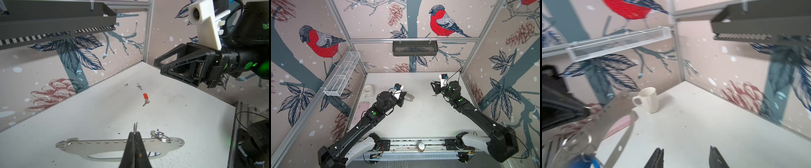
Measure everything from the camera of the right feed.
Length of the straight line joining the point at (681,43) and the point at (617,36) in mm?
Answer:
Approx. 388 mm.
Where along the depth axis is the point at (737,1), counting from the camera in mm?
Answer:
Approx. 407 mm.
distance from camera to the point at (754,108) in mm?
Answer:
Approx. 553 mm.
